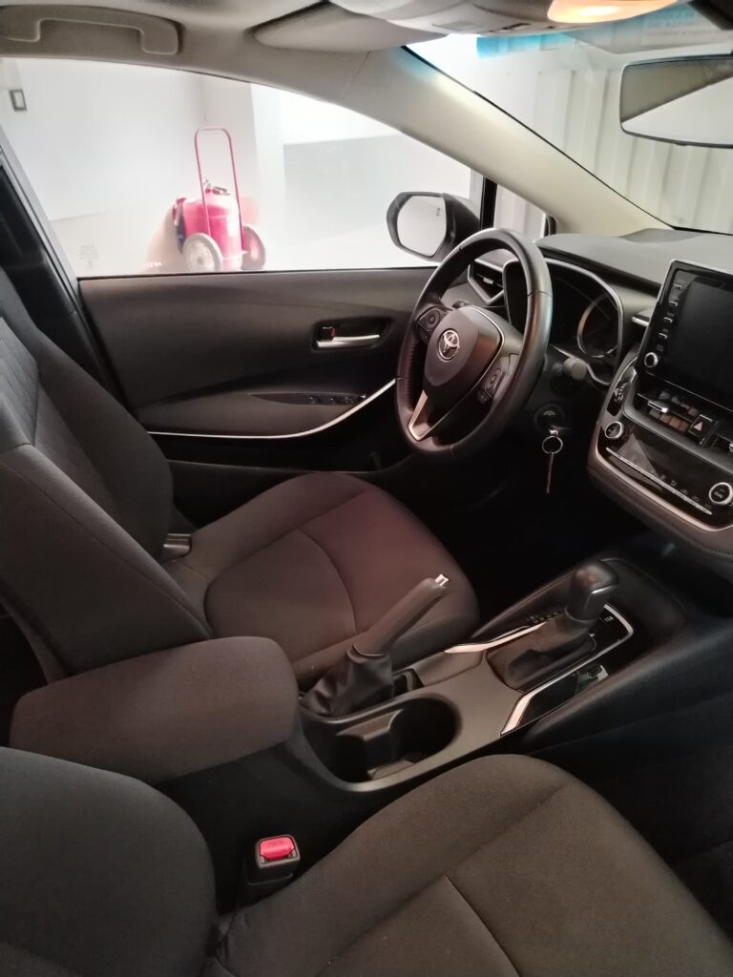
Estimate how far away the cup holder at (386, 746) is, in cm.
85.0
